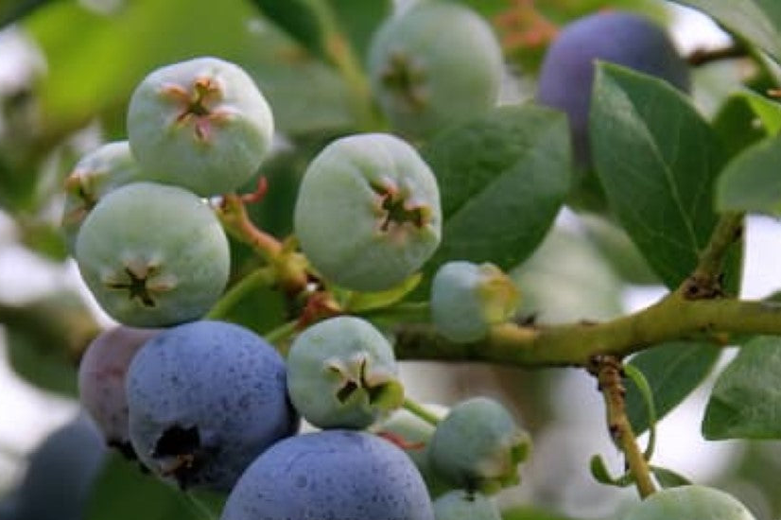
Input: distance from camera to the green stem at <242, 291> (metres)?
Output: The range from the camera to the green stem at <242, 291> is 0.24 m.
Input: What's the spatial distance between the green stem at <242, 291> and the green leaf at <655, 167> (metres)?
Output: The green leaf at <655, 167> lies at a distance from the green stem at <242, 291> of about 0.04 m.
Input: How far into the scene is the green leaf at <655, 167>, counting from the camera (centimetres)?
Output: From the viewpoint of this photo, the green leaf at <655, 167> is 25 cm away.
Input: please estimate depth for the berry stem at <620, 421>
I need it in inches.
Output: Looking through the camera, the berry stem at <620, 421> is about 9 in away.
